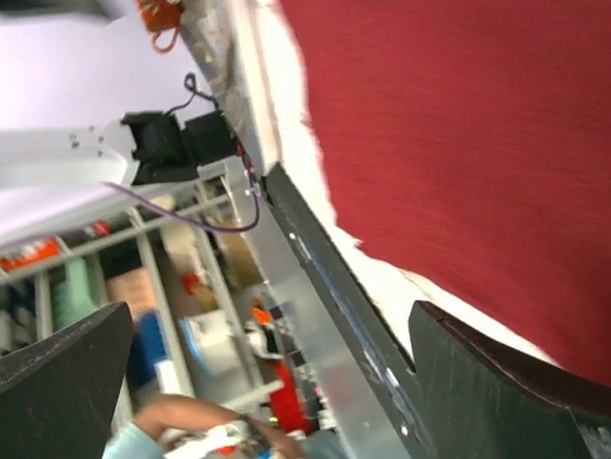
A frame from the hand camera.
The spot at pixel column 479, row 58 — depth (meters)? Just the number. 0.148
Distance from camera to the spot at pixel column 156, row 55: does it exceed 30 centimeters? Yes
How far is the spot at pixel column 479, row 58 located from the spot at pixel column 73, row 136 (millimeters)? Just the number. 496
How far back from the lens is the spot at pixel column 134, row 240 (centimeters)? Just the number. 291.6
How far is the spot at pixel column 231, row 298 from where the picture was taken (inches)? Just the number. 105.5
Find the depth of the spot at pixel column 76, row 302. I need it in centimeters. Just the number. 253.5
